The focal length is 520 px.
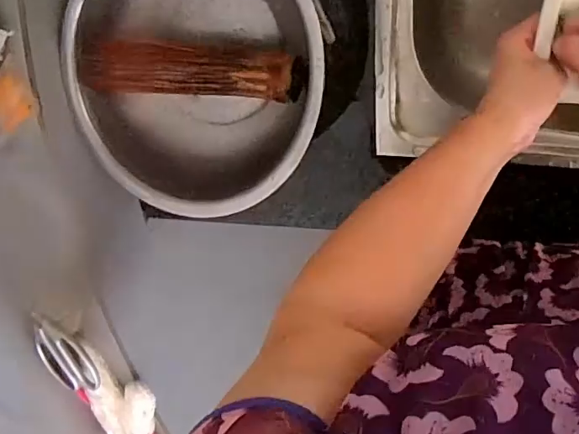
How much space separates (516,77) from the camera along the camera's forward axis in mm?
347

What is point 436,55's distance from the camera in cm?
55.8

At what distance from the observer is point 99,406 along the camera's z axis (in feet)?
2.20

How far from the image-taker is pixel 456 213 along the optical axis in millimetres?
374

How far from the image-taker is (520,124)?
0.36 m

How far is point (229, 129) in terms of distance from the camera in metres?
0.54
